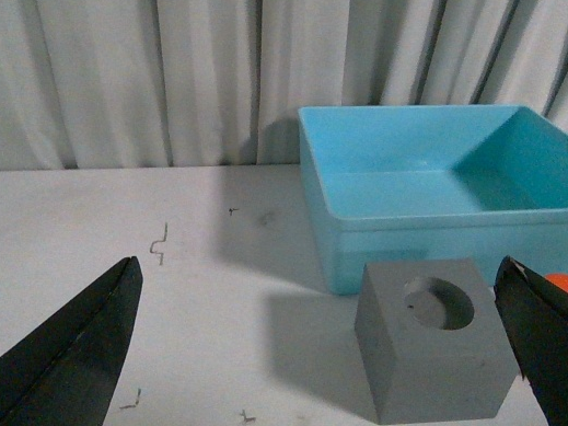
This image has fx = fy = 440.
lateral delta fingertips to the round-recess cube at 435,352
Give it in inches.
right: 3.9 inches
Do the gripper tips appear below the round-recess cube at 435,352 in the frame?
no
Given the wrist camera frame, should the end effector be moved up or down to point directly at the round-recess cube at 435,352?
down
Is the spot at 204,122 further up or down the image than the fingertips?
up
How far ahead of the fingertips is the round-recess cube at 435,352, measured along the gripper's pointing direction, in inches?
4.3 inches
